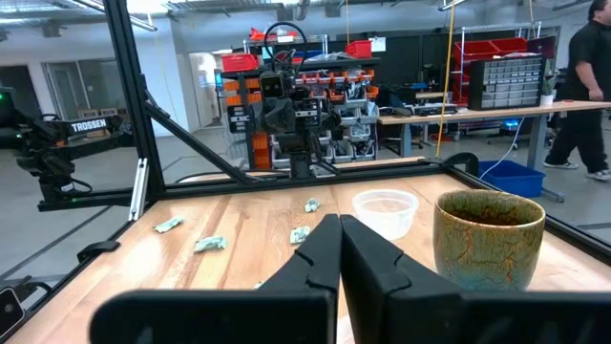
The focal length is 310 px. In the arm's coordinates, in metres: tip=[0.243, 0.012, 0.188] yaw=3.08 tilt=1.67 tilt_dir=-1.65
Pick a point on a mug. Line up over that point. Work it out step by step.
Mug: at (489, 237)
Going straight down, the gripper lands: below the picture
Gap right in the picture ≈ 0.148 m
Gap up in the picture ≈ 0.155 m
Picture right, in the arm's axes = (cos(yaw), sin(yaw)) = (cos(3.08), sin(3.08)) = (-0.998, 0.062)
Picture up, in the arm's axes = (-sin(yaw), cos(yaw)) = (-0.062, -0.998)
Move = gap right × picture right + gap up × picture up = 0.148 × (-0.998, 0.062) + 0.155 × (-0.062, -0.998) = (-0.157, -0.146) m
New position = tip + move = (0.243, 0.012) + (-0.157, -0.146) = (0.086, -0.134) m
Distance to move = √((-0.157)² + (-0.146)²) = 0.214 m
Lined up already (within 0.02 m)? 0.214 ≥ 0.02, so no
